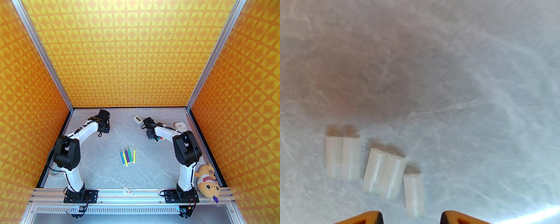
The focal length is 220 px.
Compute the depth of the worktop near (458, 34) in camera coordinates. 17.5 cm
What's the z-distance of point (388, 64) from the camera? 18.0 cm
What's the depth of point (388, 100) in this frame? 17.9 cm
How much distance lies between point (523, 104) and the worktop near (458, 34), point to point? 8.3 cm
In this picture, how far from the camera is point (284, 54)? 18.8 cm
what depth is point (361, 195) at 18.1 cm
how far is it point (558, 122) to point (284, 54) 28.4 cm
Could you check if point (441, 138) is closer to the camera than 25 cm? Return a boolean. True
